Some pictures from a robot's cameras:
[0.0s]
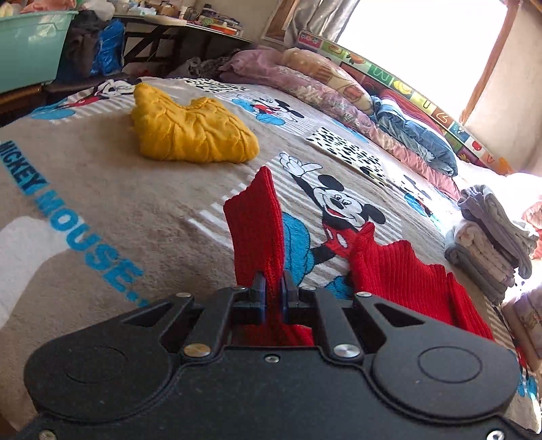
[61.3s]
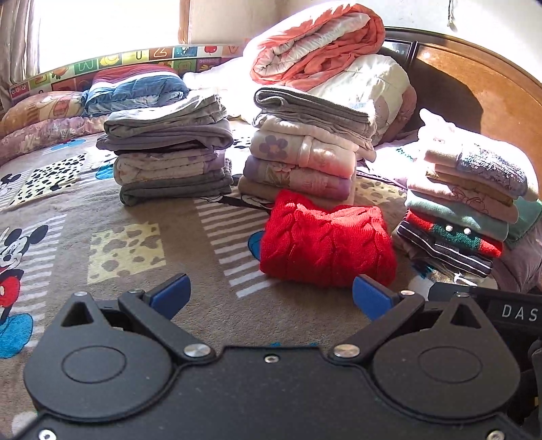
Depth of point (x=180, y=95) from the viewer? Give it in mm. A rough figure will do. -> About 1121 mm from the camera.
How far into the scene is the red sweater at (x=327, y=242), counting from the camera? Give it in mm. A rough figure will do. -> About 333 mm.
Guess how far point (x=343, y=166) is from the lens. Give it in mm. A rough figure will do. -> I'd estimate 438 mm.
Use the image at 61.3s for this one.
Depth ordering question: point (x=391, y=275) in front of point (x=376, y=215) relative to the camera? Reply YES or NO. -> YES
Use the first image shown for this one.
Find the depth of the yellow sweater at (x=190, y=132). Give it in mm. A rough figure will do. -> Depth: 328 mm.
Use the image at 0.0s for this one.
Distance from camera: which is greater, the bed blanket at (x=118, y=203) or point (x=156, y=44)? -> Point (x=156, y=44) lies farther out.
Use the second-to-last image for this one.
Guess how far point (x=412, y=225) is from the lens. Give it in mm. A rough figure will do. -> Estimated at 513 mm.
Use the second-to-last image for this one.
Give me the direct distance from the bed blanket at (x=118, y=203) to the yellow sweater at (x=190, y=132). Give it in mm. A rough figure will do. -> Roughly 149 mm.
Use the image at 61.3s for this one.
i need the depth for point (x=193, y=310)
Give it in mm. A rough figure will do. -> Depth: 301 mm.
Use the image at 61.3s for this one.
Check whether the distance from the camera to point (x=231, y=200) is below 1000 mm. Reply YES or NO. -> YES
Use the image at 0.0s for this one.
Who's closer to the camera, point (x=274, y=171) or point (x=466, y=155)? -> I'd say point (x=274, y=171).
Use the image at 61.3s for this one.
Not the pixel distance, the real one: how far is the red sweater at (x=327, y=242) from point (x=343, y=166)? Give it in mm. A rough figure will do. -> The distance is about 173 mm.
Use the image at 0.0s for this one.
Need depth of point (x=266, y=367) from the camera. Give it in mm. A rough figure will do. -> It's roughly 55 mm from the lens.
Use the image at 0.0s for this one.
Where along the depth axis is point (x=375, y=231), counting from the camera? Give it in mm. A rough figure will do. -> It's roughly 417 mm from the lens.
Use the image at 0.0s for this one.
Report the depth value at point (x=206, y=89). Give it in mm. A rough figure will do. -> Looks like 711 mm.
